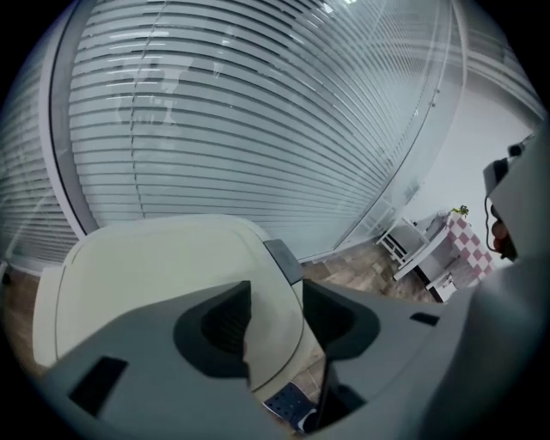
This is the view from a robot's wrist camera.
### Estimate the camera's range to pixel (259, 118). (Unit: centimetres) Number only.
19.3

### Which of pixel (241, 153) and pixel (338, 174) is the camera farther from?
pixel (338, 174)

### Which is farther from the spot the photo was taken from, pixel (284, 159) or pixel (345, 167)?
pixel (345, 167)

